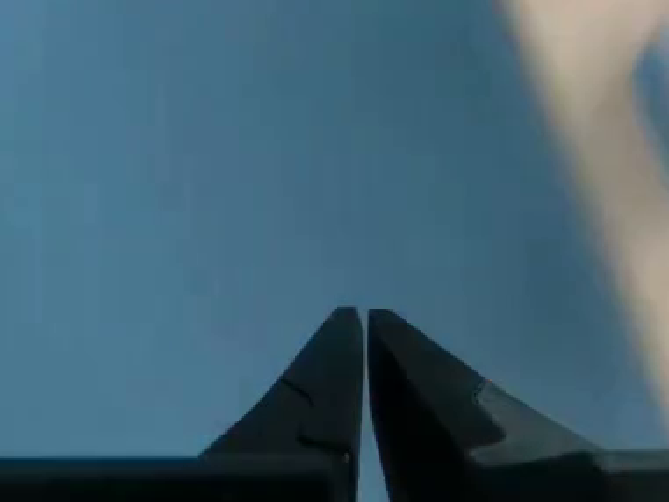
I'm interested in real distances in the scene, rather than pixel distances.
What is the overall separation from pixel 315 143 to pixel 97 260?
0.147m

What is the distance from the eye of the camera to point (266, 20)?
0.336 metres

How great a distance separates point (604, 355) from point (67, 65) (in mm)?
354

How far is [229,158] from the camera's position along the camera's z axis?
331 millimetres

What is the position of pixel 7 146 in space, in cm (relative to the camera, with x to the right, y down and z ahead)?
(-20.5, -6.6, 34.8)

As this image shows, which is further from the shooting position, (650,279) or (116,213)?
(116,213)

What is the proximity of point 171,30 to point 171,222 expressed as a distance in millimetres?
118

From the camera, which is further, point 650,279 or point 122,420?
point 122,420

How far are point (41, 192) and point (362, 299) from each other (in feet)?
0.679

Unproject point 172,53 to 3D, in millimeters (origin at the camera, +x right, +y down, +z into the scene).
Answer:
(-98, -120, 341)

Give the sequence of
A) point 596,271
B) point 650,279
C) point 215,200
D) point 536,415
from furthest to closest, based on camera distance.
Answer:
1. point 215,200
2. point 596,271
3. point 650,279
4. point 536,415

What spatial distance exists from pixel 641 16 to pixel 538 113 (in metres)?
0.151

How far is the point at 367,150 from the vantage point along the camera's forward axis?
1.057 feet

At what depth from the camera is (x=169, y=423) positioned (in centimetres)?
32.2

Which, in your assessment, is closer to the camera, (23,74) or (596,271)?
(596,271)

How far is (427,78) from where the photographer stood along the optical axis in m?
0.322

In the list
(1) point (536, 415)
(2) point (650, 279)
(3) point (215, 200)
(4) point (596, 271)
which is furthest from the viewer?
(3) point (215, 200)

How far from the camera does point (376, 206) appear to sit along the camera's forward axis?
319 millimetres

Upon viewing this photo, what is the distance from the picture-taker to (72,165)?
0.342m

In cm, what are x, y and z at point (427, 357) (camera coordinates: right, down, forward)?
(1.3, 1.5, 8.4)

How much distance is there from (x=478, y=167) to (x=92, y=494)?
0.991 ft

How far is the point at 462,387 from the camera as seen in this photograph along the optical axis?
74mm

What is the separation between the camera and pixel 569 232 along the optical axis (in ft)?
1.003
